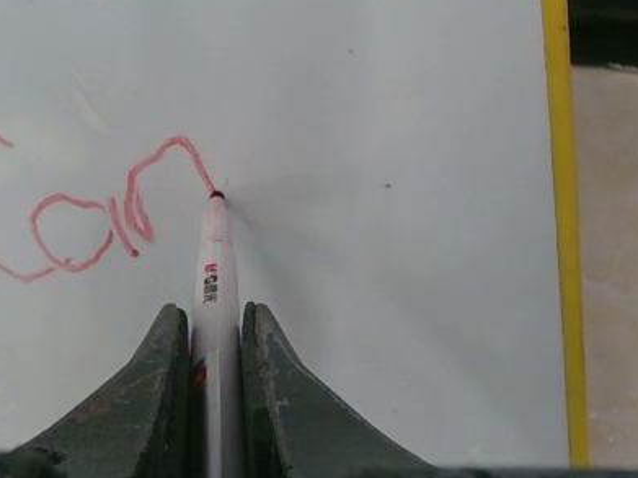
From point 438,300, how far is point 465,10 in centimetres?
8.2

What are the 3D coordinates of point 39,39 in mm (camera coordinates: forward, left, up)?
(170, 70, 50)

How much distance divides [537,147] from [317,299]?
0.073m

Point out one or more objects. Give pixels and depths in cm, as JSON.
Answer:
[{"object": "marker", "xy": [212, 299], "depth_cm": 14.7}]

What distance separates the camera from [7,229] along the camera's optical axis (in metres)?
0.197

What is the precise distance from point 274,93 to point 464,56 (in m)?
0.047

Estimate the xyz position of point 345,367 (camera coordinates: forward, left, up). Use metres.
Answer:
(0.222, -0.007, -0.040)

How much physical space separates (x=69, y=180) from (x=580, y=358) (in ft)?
0.520

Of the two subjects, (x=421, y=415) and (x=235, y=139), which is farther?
(x=421, y=415)

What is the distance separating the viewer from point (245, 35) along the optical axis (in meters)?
0.171

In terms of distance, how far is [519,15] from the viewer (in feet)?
0.560

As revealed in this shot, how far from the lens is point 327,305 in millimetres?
211

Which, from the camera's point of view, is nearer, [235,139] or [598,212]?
[235,139]

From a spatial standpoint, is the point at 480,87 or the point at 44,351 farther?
the point at 44,351

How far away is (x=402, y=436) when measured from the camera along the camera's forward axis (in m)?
0.237

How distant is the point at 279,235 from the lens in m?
0.199

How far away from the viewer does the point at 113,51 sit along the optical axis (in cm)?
17.2

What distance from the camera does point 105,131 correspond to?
182 millimetres
